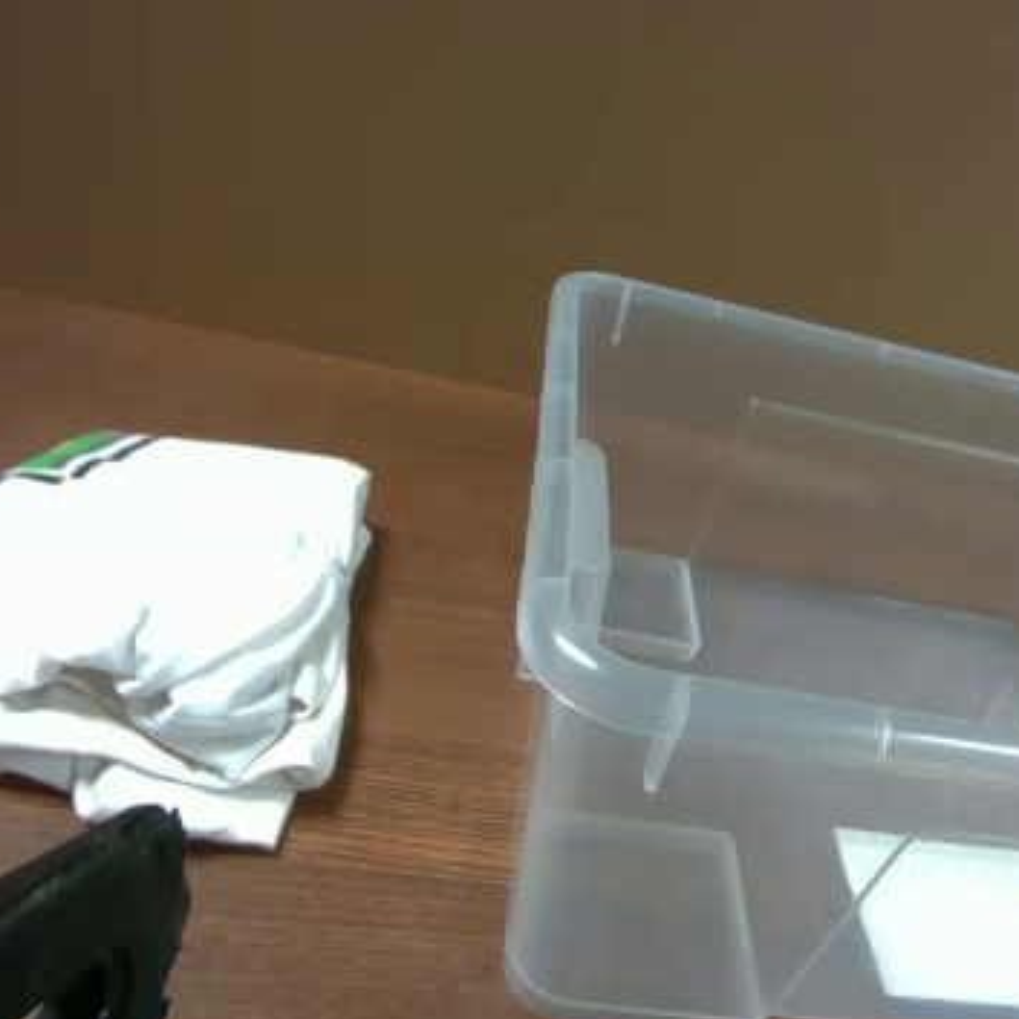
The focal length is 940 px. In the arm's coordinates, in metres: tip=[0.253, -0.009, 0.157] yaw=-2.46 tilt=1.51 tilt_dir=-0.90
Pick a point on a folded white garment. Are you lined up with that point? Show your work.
Folded white garment: pixel (125, 650)
Spot straight below the gripper: below the image
Gap right in the image ≈ -0.126 m
Gap up in the image ≈ 0.153 m
Image right, in the arm's axes = (cos(yaw), sin(yaw)) = (cos(-2.46), sin(-2.46)) = (-0.777, -0.630)
Image up, in the arm's axes = (-sin(yaw), cos(yaw)) = (0.630, -0.777)
Move = gap right * image right + gap up * image up = -0.126 * (-0.777, -0.630) + 0.153 * (0.630, -0.777) = (0.194, -0.040) m
Goal = tip + move = (0.253, -0.009) + (0.194, -0.040) = (0.447, -0.049) m
Distance to move = sqrt(0.194^2 + (-0.040)^2) = 0.198 m
Lined up (within 0.02 m)? 0.198 >= 0.02, so no
